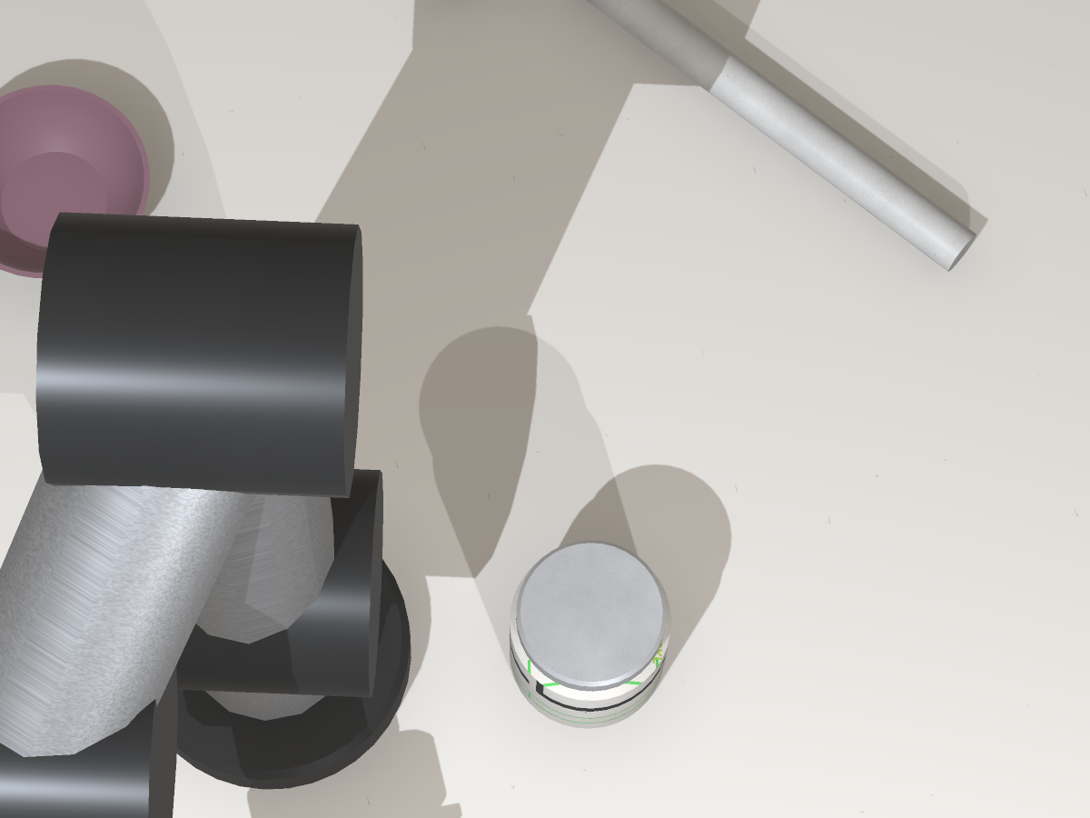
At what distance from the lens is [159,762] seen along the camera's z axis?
4.848 feet

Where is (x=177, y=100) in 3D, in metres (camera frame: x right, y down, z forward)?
(-0.199, -0.167, 1.898)

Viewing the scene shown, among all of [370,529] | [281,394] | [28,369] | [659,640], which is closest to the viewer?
[281,394]

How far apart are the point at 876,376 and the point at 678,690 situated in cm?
20.0

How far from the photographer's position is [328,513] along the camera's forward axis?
1.545 metres

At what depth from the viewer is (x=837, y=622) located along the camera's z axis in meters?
1.820

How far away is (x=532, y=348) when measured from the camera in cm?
186.0

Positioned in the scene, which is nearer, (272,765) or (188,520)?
(188,520)

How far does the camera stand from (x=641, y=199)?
188.5 centimetres

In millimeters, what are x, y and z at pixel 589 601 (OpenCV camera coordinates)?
(22, 94, 1723)

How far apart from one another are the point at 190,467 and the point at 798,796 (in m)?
0.542

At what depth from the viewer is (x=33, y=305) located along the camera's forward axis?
186.4 centimetres

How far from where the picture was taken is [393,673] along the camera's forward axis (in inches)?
69.84

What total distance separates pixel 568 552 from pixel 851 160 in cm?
28.7

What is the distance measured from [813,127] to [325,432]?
598mm

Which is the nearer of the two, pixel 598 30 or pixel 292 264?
pixel 292 264

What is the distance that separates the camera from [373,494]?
5.323 ft
